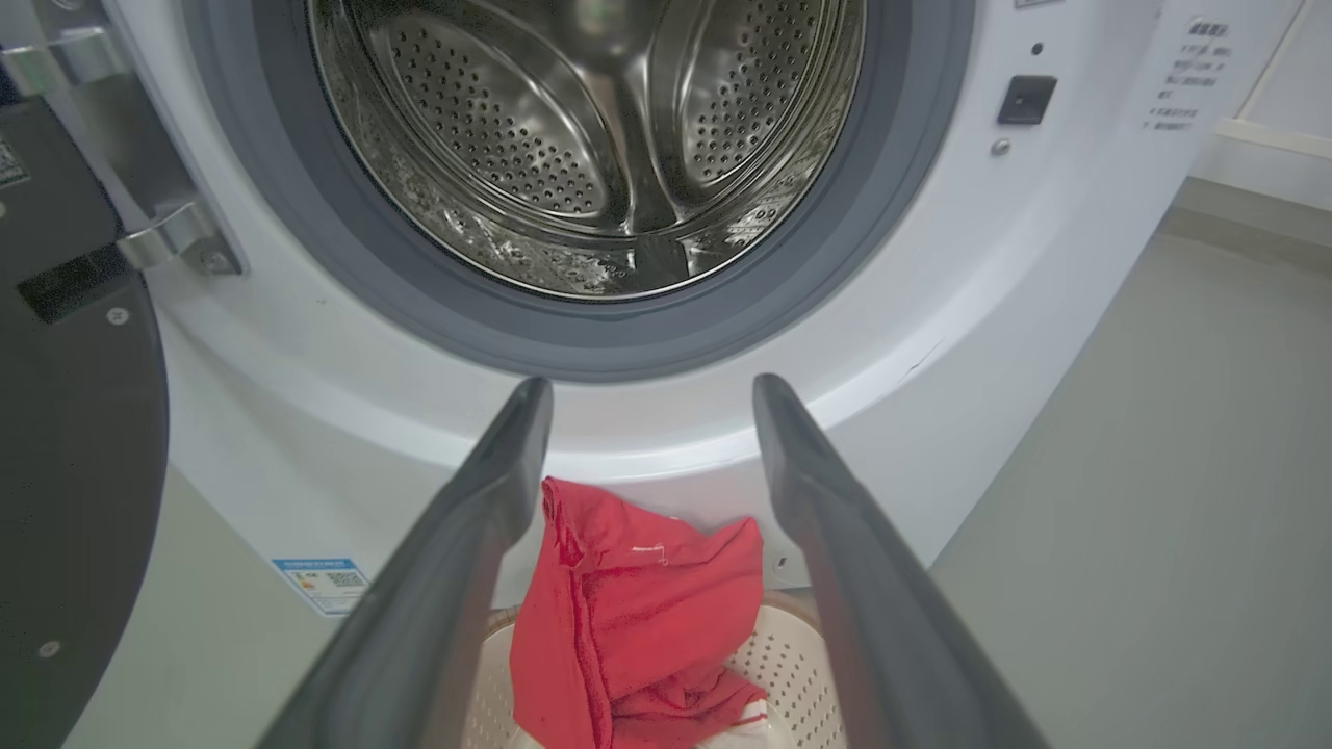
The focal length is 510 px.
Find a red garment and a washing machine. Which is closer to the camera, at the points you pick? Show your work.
Red garment: pixel (645, 594), depth ≈ 36.7 cm
Washing machine: pixel (649, 199), depth ≈ 65.1 cm
Depths: 36.7 < 65.1
Closer: red garment
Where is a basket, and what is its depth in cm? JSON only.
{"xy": [778, 659], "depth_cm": 42.0}
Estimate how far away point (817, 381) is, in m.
0.35
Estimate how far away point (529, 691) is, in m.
0.35
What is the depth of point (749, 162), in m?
0.62
